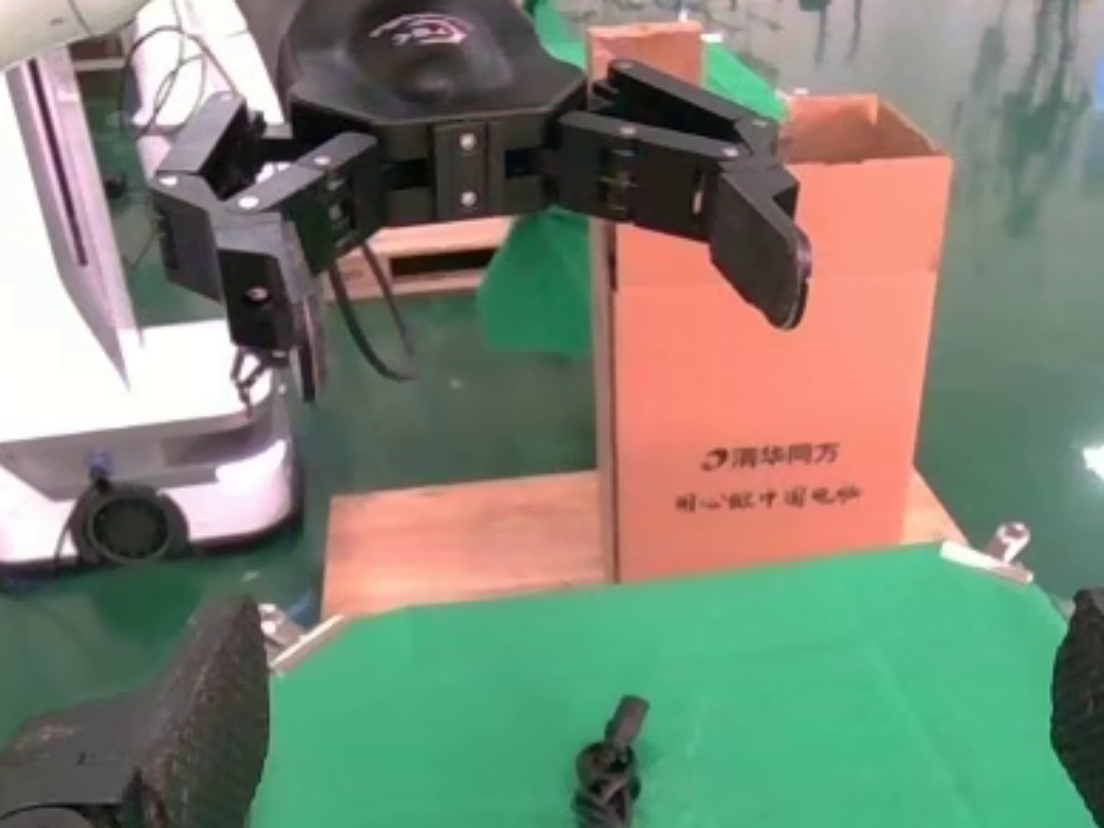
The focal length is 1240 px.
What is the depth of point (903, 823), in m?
0.733
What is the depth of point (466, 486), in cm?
223.5
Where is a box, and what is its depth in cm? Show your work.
Pixel: (753, 415)
Opposite edges: (600, 338), (929, 338)
Span in the image = 929 - 600 = 329 px
Actual span ~ 38.8 cm
Depth = focal length * actual span / span in the image = 1240 * 38.8 / 329 = 146.2 cm
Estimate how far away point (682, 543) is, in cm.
160.1
